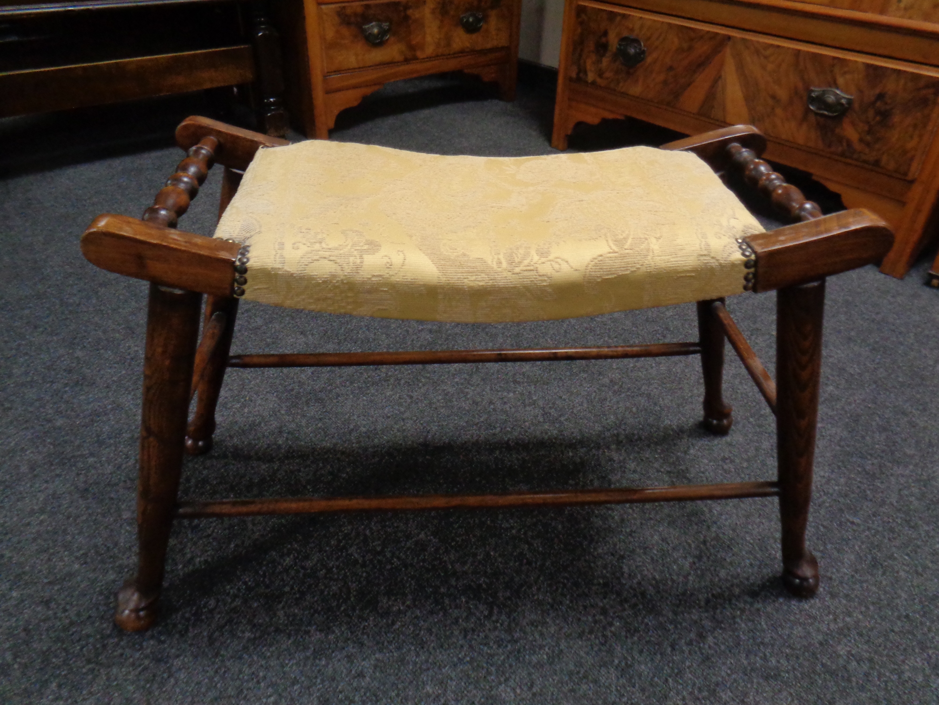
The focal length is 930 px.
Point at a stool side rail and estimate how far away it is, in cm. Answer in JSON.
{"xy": [476, 500], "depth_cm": 75.2}
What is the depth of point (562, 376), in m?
1.077
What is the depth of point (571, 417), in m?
1.009
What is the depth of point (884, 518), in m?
0.884
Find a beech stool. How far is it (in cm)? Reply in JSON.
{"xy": [470, 275], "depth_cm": 63.7}
